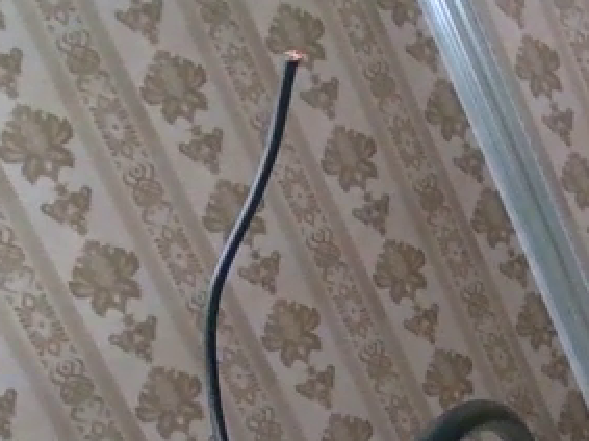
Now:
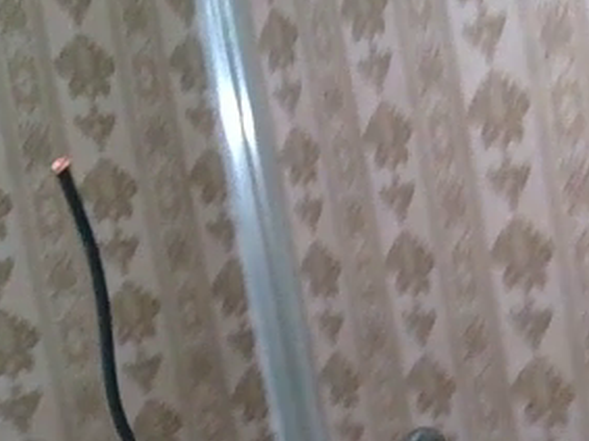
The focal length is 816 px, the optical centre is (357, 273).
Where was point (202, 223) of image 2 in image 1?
[400, 48]
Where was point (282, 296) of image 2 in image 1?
[501, 106]
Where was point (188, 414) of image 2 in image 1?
[429, 249]
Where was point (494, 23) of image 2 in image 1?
out of view
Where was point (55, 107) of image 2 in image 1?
out of view
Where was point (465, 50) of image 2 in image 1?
out of view
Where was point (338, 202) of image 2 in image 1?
out of view
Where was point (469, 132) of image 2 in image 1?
out of view
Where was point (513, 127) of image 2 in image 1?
out of view
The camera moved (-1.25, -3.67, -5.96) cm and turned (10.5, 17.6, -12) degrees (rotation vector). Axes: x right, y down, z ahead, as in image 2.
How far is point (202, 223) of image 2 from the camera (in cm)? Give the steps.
Same point in image 1: (400, 48)
Lens distortion: small
With the camera's turn undone = (400, 48) rotated by (-10.5, -17.6, 12) degrees = (179, 187)
Shift in y = 187 − 223 = -36 px
Pixels from centre = 187 − 273 = -86 px
Depth = (focal length × move down − pixels from centre × move ahead) / shift = (816 × (-3.67) − (-86) × (-5.96)) / (-36) = (-2994.72 − 512.56) / (-36) = -3507.28 / (-36) = 97.4 cm
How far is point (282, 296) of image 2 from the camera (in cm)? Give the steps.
Same point in image 1: (501, 106)
Lens distortion: small
With the camera's turn undone = (501, 106) rotated by (-10.5, -17.6, 12) degrees = (264, 265)
Shift in y = 265 − 296 = -31 px
Pixels from centre = 265 − 273 = -8 px
Depth = (focal length × move down − pixels from centre × move ahead) / shift = (816 × (-3.67) − (-8) × (-5.96)) / (-31) = (-2994.72 − 47.68) / (-31) = -3042.4 / (-31) = 98.1 cm
